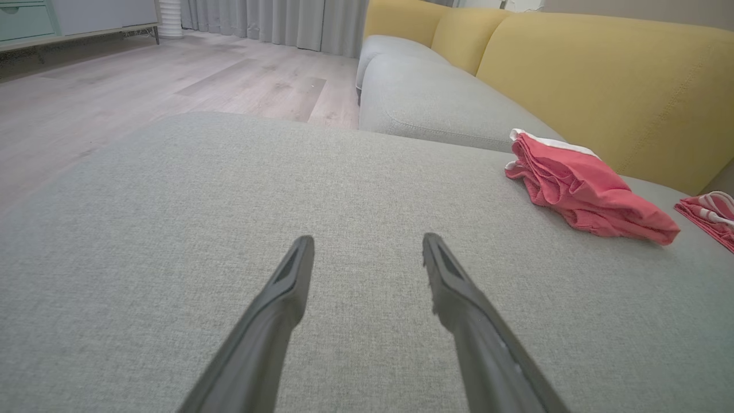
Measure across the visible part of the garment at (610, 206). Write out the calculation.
Physical size: about 20.7 cm
Edges: (512, 146), (670, 243)
Apparent size = sqrt((670 - 512)^2 + (243 - 146)^2) = 185 px
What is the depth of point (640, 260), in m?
0.286
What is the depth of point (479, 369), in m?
0.064
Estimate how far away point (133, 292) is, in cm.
18.0
